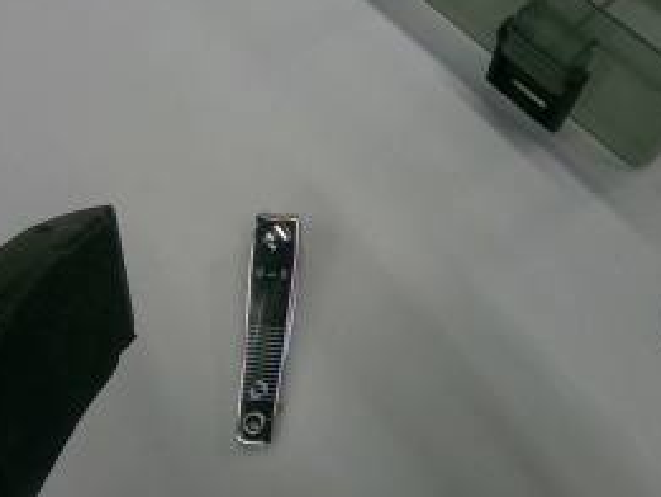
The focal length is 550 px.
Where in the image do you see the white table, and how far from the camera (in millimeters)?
(82,82), 181 millimeters

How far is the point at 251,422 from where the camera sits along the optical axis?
0.443 feet

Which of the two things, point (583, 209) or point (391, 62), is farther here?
point (391, 62)

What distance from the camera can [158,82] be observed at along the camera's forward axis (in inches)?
7.02

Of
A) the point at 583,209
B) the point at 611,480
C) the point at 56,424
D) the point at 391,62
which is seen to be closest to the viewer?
the point at 56,424

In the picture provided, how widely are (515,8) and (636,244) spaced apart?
2.81 inches

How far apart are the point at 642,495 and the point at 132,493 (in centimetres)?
12.0

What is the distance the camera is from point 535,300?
0.143 metres

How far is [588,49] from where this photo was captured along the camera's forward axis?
12.9 cm

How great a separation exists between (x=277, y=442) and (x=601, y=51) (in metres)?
0.124

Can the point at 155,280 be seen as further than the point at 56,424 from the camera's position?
Yes

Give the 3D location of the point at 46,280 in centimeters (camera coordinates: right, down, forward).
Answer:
(-3.5, 0.4, 7.0)

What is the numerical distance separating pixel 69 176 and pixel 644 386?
0.558 ft

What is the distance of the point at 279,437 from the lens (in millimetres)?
138

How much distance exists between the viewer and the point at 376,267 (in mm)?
150

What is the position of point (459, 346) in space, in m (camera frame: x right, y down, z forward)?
(0.033, 0.025, 0.141)

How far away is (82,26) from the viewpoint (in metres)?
0.189

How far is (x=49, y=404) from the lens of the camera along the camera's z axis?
7.1cm
